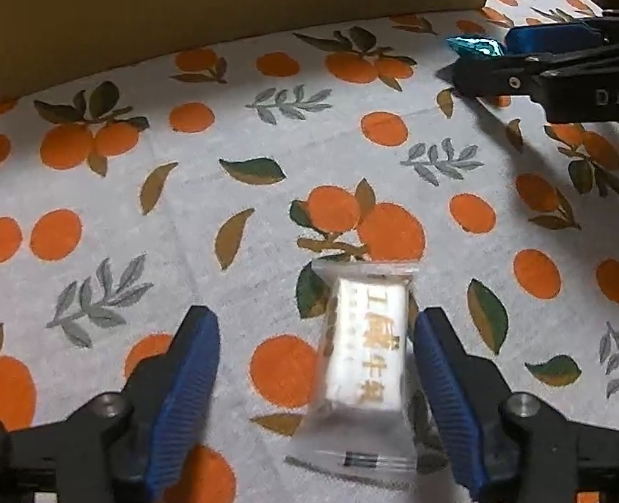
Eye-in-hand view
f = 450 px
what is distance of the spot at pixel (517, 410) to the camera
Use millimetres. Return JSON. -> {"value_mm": 70}
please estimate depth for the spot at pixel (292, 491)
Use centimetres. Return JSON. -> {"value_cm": 10.9}
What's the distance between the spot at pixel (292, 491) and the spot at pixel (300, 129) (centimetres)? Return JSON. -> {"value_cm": 13.4}
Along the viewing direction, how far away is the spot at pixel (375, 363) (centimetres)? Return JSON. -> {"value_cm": 11.6}
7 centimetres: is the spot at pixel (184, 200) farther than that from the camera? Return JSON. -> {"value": true}
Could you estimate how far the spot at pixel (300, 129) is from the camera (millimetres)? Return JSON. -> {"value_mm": 179}
